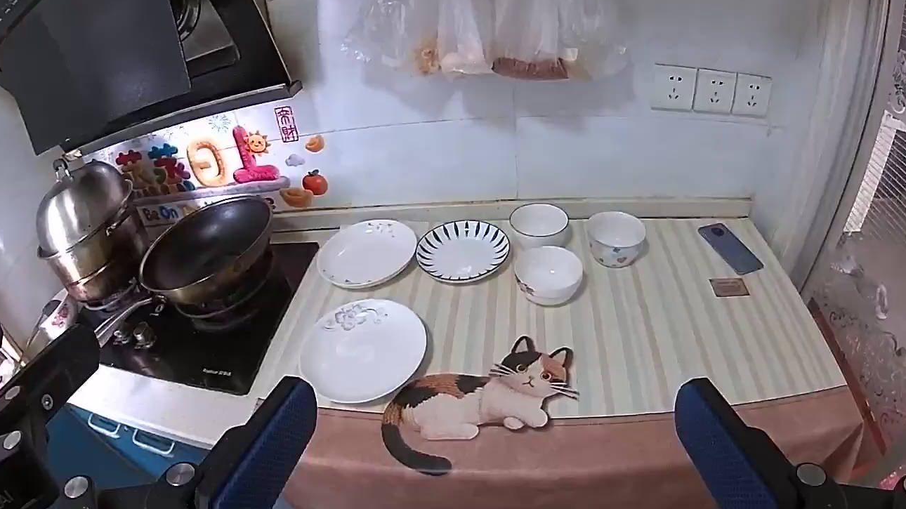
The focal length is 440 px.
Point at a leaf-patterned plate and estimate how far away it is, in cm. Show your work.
Pixel: (464, 250)
Endpoints: (417, 260), (509, 242)
Size in the image = √((509 - 417)² + (260 - 242)²) = 94 px
True size ≈ 18.1 cm
Depth = focal length × true size / size in the image = 440 × 18.1 / 94 = 84.7 cm
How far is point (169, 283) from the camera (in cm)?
66.0
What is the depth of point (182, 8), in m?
0.476
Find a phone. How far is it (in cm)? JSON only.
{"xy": [737, 256], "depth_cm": 78.2}
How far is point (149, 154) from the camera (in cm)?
81.2
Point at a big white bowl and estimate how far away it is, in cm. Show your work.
Pixel: (546, 272)
Endpoints: (515, 275), (583, 275)
Size in the image = 583 - 515 = 68 px
True size ≈ 11.4 cm
Depth = focal length × true size / size in the image = 440 × 11.4 / 68 = 73.8 cm
